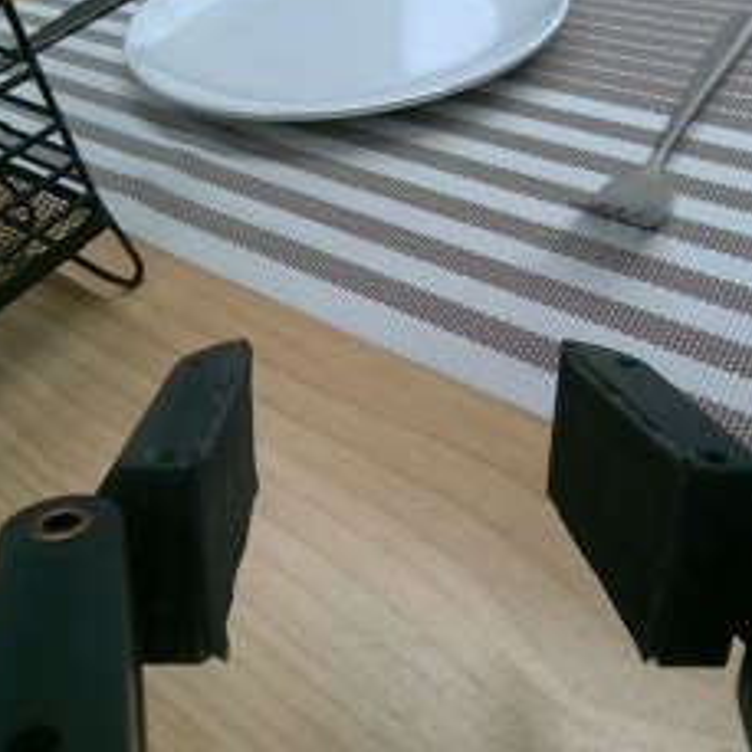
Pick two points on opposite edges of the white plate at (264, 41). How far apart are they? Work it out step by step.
Actual size ≈ 18.2 cm
Edge pixels: (126, 42), (540, 42)
Size in pixels = 540 − 126 = 414 px
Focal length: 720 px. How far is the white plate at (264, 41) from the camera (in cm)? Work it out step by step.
Depth = focal length × actual size / size in pixels = 720 × 18.2 / 414 = 31.7 cm
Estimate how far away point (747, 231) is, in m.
0.217
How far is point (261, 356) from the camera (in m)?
0.209
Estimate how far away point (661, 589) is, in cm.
7.5
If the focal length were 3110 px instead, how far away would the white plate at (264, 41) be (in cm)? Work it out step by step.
Depth = focal length × actual size / size in pixels = 3110 × 18.2 / 414 = 136.7 cm
